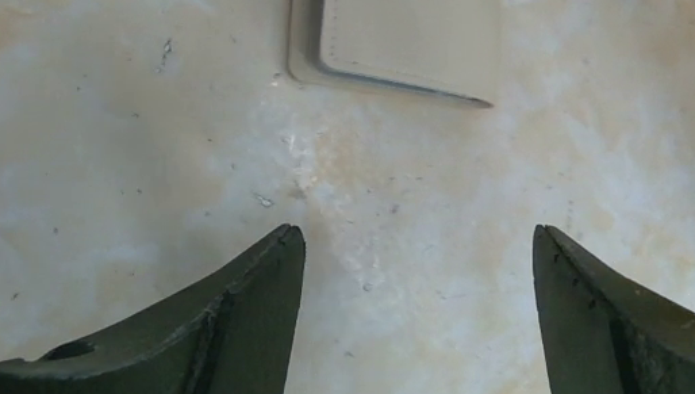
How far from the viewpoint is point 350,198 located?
199 millimetres

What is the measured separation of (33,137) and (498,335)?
168mm

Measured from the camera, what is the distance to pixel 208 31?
180 mm

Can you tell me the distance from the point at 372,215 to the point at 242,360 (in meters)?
0.105

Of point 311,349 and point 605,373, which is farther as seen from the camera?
point 311,349

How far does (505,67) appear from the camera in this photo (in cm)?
22.8

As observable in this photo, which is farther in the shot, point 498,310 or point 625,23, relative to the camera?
point 625,23

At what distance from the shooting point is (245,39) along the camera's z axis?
0.184m

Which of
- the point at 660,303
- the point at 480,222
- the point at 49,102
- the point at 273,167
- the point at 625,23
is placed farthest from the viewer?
the point at 625,23

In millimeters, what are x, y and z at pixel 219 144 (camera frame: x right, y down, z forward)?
(-38, -16, 181)

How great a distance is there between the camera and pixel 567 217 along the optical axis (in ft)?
0.789

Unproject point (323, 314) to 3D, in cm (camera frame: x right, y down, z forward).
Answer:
(-0.7, 3.8, 19.4)

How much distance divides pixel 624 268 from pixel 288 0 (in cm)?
18.6

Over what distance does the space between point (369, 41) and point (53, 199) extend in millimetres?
99

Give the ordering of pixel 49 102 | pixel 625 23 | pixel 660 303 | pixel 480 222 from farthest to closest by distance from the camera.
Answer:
1. pixel 625 23
2. pixel 480 222
3. pixel 49 102
4. pixel 660 303

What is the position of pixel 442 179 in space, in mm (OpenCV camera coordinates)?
(36, -7, 214)

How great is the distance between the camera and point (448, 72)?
0.642ft

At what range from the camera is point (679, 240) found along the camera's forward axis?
0.894ft

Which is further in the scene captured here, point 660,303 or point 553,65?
point 553,65

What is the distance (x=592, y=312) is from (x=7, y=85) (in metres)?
0.151

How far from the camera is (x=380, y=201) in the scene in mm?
204

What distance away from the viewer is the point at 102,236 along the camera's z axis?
0.168 meters

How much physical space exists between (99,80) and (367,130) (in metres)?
0.083
